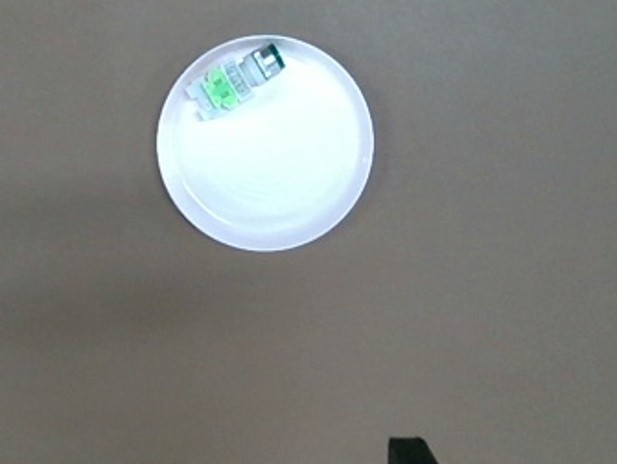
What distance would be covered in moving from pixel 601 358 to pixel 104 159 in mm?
481

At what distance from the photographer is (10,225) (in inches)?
24.45

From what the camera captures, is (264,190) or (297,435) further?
(297,435)

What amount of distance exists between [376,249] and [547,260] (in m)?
0.15

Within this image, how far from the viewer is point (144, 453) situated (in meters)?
0.67

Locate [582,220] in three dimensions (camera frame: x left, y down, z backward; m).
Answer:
(-0.238, -0.011, -0.654)

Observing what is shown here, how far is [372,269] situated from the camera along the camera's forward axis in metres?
0.65

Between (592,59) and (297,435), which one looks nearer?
(592,59)

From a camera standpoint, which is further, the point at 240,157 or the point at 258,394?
the point at 258,394

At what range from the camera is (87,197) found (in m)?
0.62

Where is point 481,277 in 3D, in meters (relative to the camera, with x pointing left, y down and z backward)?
(-0.151, 0.039, -0.658)

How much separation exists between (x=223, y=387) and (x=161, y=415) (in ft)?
0.21

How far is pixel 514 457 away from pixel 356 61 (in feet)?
1.28

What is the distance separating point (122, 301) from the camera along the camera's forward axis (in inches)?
25.23

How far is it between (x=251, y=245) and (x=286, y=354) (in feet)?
0.36

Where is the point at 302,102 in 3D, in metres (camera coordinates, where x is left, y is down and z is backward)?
(0.006, -0.113, -0.616)

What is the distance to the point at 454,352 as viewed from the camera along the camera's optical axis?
2.198 feet

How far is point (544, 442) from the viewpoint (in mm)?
692

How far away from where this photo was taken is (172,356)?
654 millimetres

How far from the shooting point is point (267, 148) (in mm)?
621

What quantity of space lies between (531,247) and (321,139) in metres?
0.21
